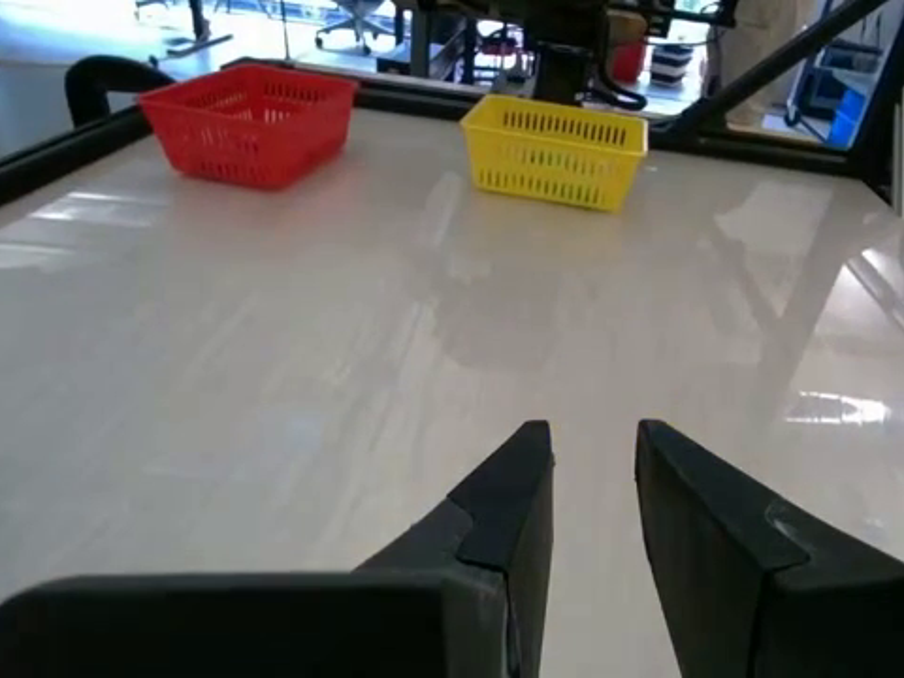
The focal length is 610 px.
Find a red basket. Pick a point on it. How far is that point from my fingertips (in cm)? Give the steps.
Where the fingertips would meet: pixel (593, 452), depth ≈ 11.0 cm
Red basket: pixel (249, 123), depth ≈ 43.4 cm
Ahead = object depth - fingertip depth = 43.4 - 11.0 = 32.4 cm
Right of the fingertips ≈ -21.6 cm
Down from the fingertips ≈ -17.8 cm
Straight-line distance = √(ahead² + right² + down²) = √(32.4² + (-21.6)² + (-17.8)²) = 42.8 cm
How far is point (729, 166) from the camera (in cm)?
68.5
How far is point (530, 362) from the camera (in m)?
0.33
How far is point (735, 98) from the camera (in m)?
0.67
